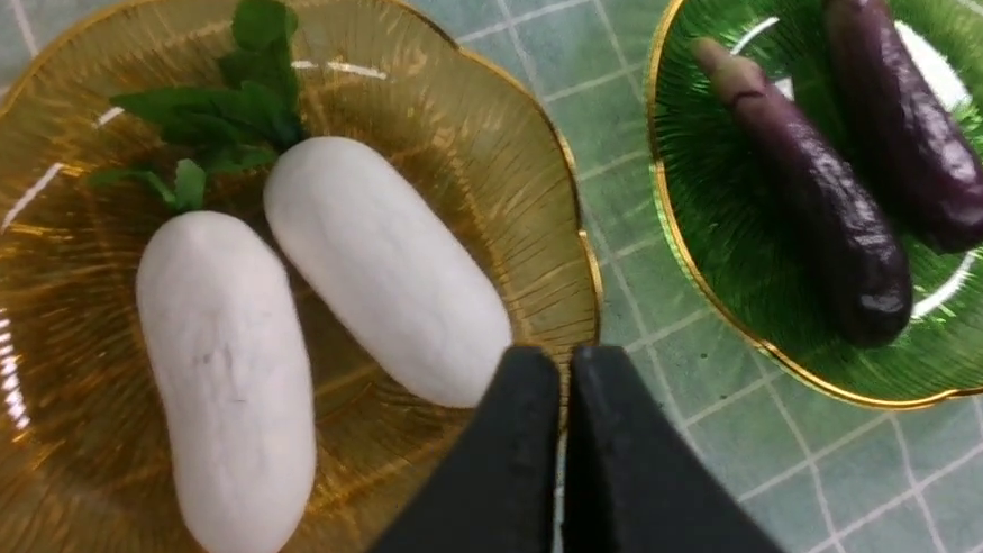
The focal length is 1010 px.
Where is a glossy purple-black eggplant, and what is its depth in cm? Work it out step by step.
Position in the image: (853, 248)
Opposite edges: (750, 59), (894, 337)
Apparent size = √((894 - 750)² + (337 - 59)²) = 313 px
Actual size ≈ 13.9 cm
Depth = focal length · actual size / apparent size = 1010 · 13.9 / 313 = 44.9 cm
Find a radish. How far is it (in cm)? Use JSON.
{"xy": [214, 290], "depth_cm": 34.9}
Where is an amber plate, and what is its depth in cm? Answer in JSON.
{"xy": [34, 395], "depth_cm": 37.3}
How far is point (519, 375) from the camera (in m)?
0.107
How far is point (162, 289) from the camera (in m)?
0.351
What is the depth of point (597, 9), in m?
0.482
